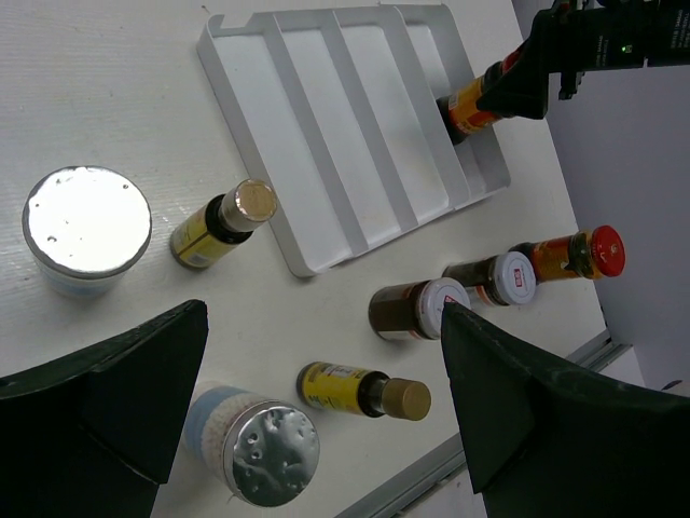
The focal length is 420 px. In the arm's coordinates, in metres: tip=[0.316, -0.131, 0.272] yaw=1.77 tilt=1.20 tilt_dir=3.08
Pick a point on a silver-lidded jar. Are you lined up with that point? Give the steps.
Silver-lidded jar: pixel (87, 216)
Spot straight below the gripper: (166, 342)
Offset right in the picture: about -0.074 m
Offset up in the picture: about 0.054 m
Picture right, in the arm's axes = (cos(yaw), sin(yaw)) = (cos(1.77), sin(1.77)) = (-0.198, 0.980)
Picture up, in the arm's axes = (-sin(yaw), cos(yaw)) = (-0.980, -0.198)
Move = offset right * picture right + offset up * picture up = -0.074 * (-0.198, 0.980) + 0.054 * (-0.980, -0.198) = (-0.038, -0.083) m
Target = tip + move = (0.316, -0.131) + (-0.038, -0.083) = (0.278, -0.214) m
Length of the move = sqrt((-0.038)^2 + (-0.083)^2) = 0.091 m
Lined up (within 0.02 m)? 0.091 >= 0.02, so no
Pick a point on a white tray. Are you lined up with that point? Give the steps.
White tray: pixel (327, 92)
Spot straight below the gripper: (166, 342)
Offset right in the picture: about 0.146 m
Offset up in the picture: about 0.289 m
Picture right, in the arm's axes = (cos(yaw), sin(yaw)) = (cos(1.77), sin(1.77)) = (-0.198, 0.980)
Picture up, in the arm's axes = (-sin(yaw), cos(yaw)) = (-0.980, -0.198)
Move = offset right * picture right + offset up * picture up = 0.146 * (-0.198, 0.980) + 0.289 * (-0.980, -0.198) = (-0.312, 0.086) m
Target = tip + move = (0.316, -0.131) + (-0.312, 0.086) = (0.004, -0.045) m
Length of the move = sqrt((-0.312)^2 + 0.086^2) = 0.324 m
Lined up (within 0.02 m)? 0.324 >= 0.02, so no
